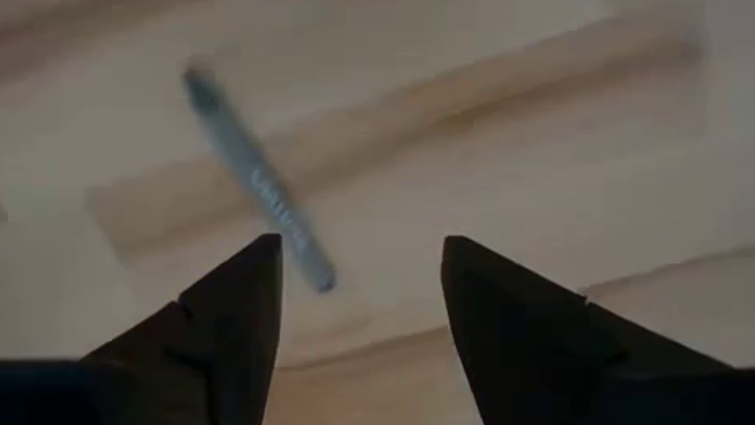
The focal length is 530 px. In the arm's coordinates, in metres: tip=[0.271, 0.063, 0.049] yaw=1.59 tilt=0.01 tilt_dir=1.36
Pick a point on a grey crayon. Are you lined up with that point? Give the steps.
Grey crayon: pixel (259, 180)
Where the gripper would land: (352, 160)
Gap right in the picture ≈ -0.031 m
Gap up in the picture ≈ -0.005 m
Picture right, in the arm's axes = (cos(yaw), sin(yaw)) = (cos(1.59), sin(1.59)) = (-0.019, 1.000)
Picture up, in the arm's axes = (-sin(yaw), cos(yaw)) = (-1.000, -0.019)
Move = gap right · picture right + gap up · picture up = -0.031 · (-0.019, 1.000) + (-0.005) · (-1.000, -0.019) = (0.006, -0.031) m
New position = tip + move = (0.271, 0.063) + (0.006, -0.031) = (0.277, 0.032) m
Distance to move = √(0.006² + (-0.031)²) = 0.032 m
Lined up (within 0.02 m)? 0.032 ≥ 0.02, so no
